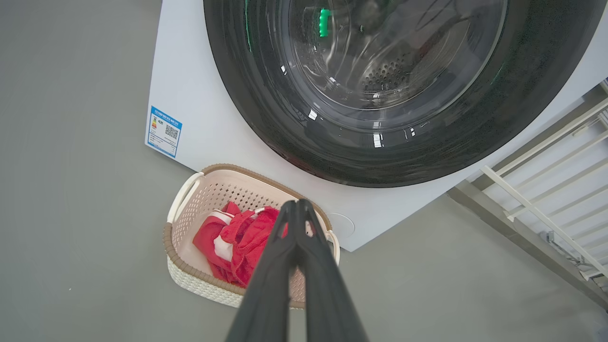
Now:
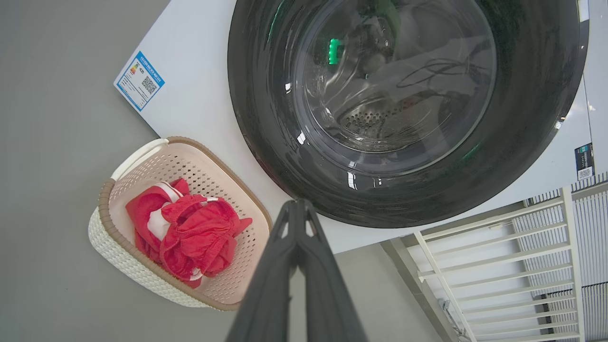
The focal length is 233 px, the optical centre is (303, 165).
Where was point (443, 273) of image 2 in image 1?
[534, 204]
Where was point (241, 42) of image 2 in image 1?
[225, 54]
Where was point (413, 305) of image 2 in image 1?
[512, 247]
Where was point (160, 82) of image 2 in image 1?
[179, 125]
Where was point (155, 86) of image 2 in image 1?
[176, 130]
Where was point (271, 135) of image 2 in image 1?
[290, 129]
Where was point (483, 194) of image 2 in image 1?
[544, 97]
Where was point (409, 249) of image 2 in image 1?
[485, 191]
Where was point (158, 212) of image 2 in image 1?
[219, 237]
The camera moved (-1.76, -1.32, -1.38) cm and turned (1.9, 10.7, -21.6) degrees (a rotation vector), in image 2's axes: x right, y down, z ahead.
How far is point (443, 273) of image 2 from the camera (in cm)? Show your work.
Same point in image 1: (534, 204)
Lens distortion: too large to triangulate
Depth by eye ≈ 143.1 cm
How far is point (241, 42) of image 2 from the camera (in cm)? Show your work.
Same point in image 1: (225, 54)
Lens distortion: small
Without the rotation = (225, 54) rotated by (-1.9, -10.7, 21.6) degrees = (225, 26)
Shift in x = 225 - 241 = -16 px
Pixels from centre = 225 - 303 = -78 px
Depth = (focal length * move right - pixels from centre * move ahead) / shift = (233 * (-1.76) - (-78) * (-1.38)) / (-16) = (-410.08 - 107.64) / (-16) = -517.72 / (-16) = 32.4 cm
